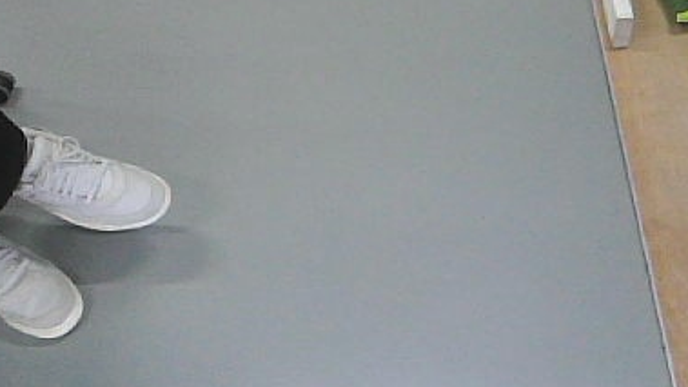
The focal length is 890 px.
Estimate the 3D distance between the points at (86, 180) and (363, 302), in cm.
46.3
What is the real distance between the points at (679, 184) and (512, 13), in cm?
50.2
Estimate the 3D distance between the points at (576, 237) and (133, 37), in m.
0.949
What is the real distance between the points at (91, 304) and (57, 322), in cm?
6.4
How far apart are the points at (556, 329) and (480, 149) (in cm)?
36.0
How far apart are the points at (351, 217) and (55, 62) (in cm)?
70.9
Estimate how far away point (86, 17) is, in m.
1.820
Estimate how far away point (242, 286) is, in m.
1.436
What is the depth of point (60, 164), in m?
1.315
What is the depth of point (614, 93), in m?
1.645
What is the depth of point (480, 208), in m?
1.516
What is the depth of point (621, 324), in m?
1.389
